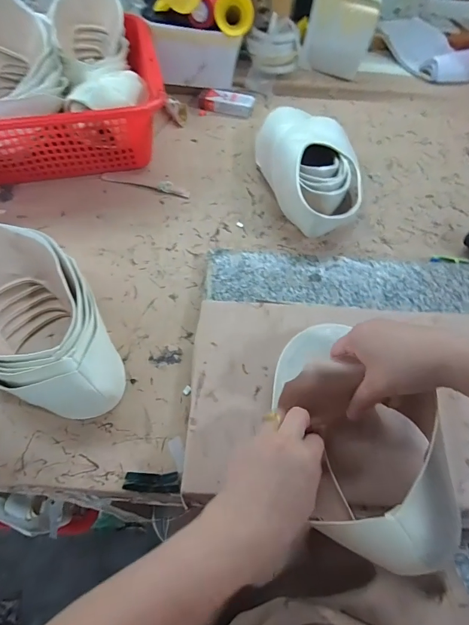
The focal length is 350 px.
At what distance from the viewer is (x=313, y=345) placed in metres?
0.381

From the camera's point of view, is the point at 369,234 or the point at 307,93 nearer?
the point at 369,234

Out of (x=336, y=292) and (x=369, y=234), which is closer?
(x=336, y=292)

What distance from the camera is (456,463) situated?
1.134 feet

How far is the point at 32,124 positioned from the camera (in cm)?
46.9

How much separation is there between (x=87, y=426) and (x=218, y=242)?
0.294m

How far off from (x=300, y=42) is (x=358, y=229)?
423 millimetres

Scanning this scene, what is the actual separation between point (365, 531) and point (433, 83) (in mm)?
827

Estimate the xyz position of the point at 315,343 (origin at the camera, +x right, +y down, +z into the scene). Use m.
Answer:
(0.087, 0.033, 0.382)

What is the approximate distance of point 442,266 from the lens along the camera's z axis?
0.485 metres

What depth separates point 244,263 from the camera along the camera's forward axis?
471 mm

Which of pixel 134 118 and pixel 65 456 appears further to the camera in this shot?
pixel 134 118

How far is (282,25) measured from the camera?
0.641 metres

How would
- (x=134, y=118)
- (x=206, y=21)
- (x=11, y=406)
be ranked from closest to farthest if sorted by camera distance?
1. (x=11, y=406)
2. (x=134, y=118)
3. (x=206, y=21)

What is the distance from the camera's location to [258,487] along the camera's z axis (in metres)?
0.262

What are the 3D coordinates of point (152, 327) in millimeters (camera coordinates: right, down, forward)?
(-101, 19, 436)

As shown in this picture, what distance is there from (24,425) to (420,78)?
0.910 metres

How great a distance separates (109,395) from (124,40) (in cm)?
60.0

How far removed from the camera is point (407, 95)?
2.316 feet

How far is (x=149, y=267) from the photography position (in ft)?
1.589

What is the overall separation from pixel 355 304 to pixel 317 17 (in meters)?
0.574

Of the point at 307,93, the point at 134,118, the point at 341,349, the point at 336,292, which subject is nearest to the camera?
the point at 341,349

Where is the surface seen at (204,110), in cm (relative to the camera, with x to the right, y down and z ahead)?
(-5.8, -38.8, 67.9)
